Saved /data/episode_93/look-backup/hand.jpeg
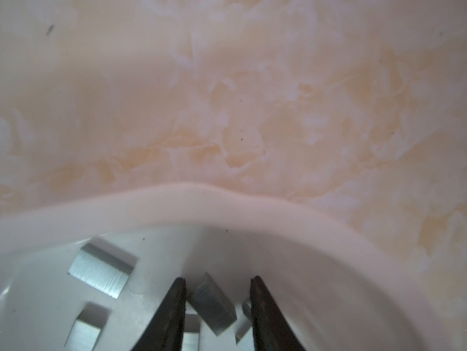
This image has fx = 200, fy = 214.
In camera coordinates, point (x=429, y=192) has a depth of one hundred thirteen millimetres.
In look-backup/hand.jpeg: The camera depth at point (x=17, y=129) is eighty-one millimetres.
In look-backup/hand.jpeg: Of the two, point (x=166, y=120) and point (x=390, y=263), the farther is point (x=390, y=263).
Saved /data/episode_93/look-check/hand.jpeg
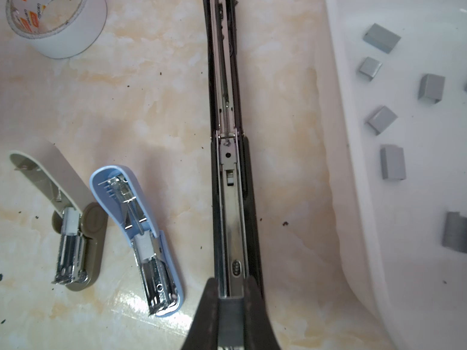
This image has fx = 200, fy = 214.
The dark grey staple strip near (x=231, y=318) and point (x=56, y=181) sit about one hundred thirty-six millimetres from each other.
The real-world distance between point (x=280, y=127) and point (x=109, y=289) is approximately one hundred eighty-eight millimetres.
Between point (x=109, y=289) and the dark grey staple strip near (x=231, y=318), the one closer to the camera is the dark grey staple strip near (x=231, y=318).
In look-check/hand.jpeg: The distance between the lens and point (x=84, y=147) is one hundred eighty-seven millimetres.
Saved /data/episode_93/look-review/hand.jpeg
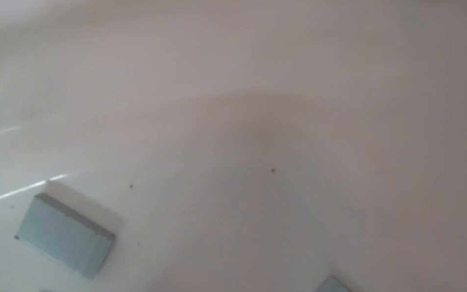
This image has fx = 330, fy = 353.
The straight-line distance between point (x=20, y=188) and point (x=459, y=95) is one hundred twenty-two millimetres.
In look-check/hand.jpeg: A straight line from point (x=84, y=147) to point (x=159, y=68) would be one hundred millimetres long.
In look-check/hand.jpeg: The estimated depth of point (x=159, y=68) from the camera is one hundred ninety-four millimetres.
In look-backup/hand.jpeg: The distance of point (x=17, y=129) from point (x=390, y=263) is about one hundred ninety-four millimetres.
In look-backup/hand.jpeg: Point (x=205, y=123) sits ninety-three millimetres from the camera.
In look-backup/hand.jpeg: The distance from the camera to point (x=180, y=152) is ninety-two millimetres.
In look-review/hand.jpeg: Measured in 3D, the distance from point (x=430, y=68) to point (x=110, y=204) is ninety-three millimetres.
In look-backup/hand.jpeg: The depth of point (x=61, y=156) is eighty-five millimetres.
